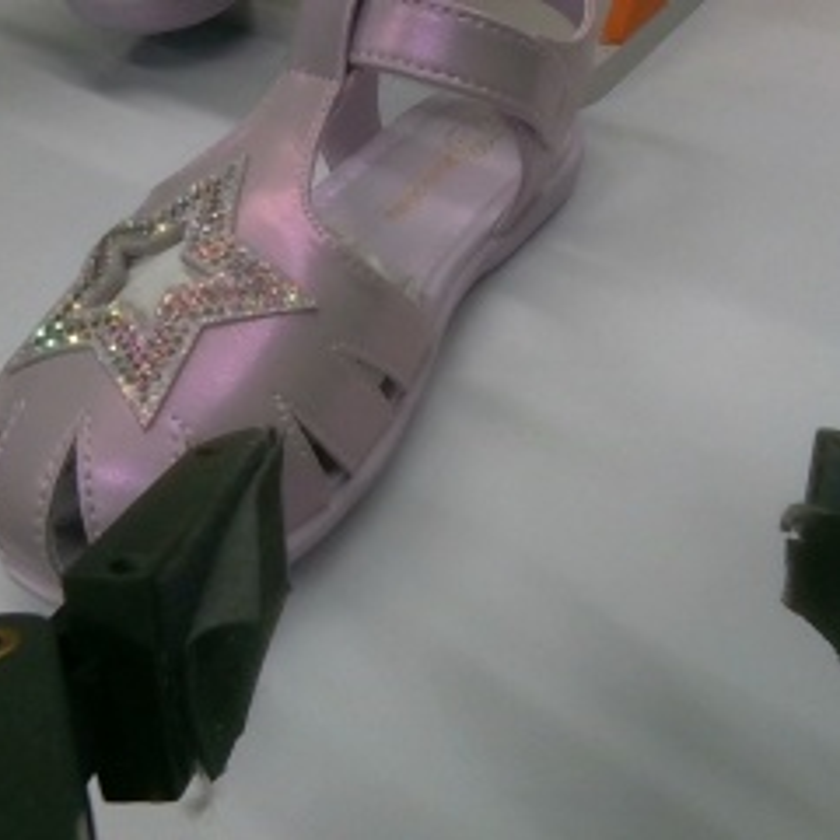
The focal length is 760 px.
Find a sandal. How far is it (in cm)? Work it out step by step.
Pixel: (299, 257)
Opposite edges: (163, 184), (421, 376)
Size in the image = √((421 - 163)² + (376 - 184)²) = 322 px
Physical size ≈ 5.8 cm
Distance = focal length · physical size / size in the image = 760 · 5.8 / 322 = 13.7 cm
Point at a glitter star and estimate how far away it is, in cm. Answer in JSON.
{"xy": [232, 288], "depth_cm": 12.4}
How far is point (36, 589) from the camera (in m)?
0.109
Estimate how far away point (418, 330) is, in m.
0.151
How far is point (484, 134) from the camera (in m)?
0.207
